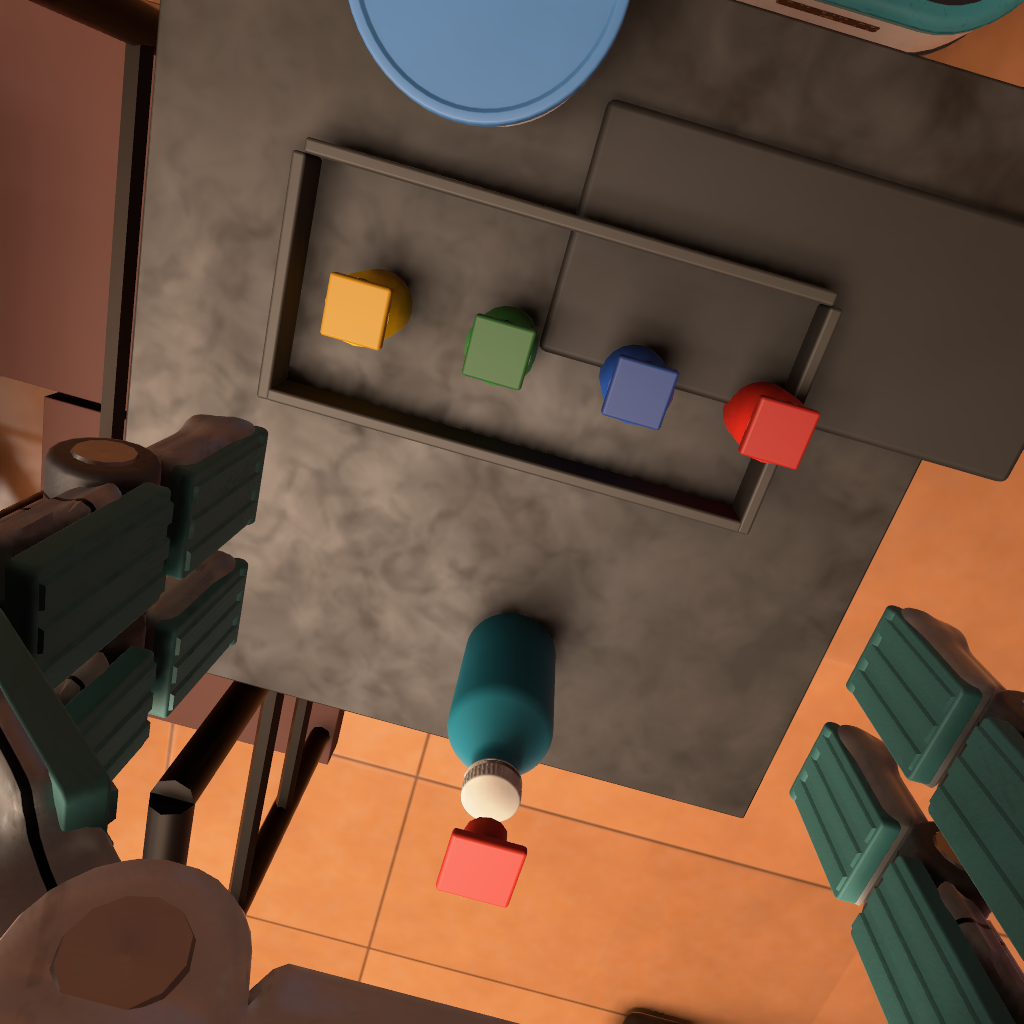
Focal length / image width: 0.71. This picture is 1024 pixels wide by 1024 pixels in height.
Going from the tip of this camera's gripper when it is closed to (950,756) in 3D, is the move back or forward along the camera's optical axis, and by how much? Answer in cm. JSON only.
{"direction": "back", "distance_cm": 2.7}

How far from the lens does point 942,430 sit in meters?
0.444

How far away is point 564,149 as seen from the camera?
1.356ft

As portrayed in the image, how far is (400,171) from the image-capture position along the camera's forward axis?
396 millimetres

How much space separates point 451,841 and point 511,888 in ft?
0.124

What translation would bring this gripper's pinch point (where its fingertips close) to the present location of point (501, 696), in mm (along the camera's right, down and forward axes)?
(-13, 85, 279)

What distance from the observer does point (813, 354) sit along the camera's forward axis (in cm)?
41.4

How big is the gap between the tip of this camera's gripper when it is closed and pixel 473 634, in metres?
0.370

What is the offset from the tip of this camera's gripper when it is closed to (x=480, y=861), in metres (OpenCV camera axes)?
(-0.022, 0.140, 0.194)

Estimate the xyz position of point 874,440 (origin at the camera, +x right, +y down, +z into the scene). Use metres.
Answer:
(0.220, -0.043, 0.449)

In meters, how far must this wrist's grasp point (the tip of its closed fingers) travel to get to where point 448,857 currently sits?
0.241

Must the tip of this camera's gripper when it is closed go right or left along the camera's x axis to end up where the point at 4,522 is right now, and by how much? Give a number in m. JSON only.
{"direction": "left", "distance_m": 0.067}

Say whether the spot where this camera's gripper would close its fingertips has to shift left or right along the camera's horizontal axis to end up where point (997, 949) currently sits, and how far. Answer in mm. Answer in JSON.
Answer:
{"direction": "right", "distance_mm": 63}

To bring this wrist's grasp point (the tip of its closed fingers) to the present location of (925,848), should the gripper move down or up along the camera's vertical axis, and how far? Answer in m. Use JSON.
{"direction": "down", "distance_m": 0.033}

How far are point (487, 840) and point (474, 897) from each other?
33 mm

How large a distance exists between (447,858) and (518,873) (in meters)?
0.034

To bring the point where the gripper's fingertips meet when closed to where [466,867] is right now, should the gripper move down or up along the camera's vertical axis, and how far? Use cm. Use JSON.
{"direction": "down", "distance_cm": 14.3}

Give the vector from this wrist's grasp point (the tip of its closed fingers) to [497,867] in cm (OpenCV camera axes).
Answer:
(-1.4, 14.3, 19.4)

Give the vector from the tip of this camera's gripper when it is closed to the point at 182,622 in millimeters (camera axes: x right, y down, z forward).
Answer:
(-62, -3, -24)

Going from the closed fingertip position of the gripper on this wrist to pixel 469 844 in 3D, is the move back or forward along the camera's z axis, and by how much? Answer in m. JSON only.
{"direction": "forward", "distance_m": 0.191}
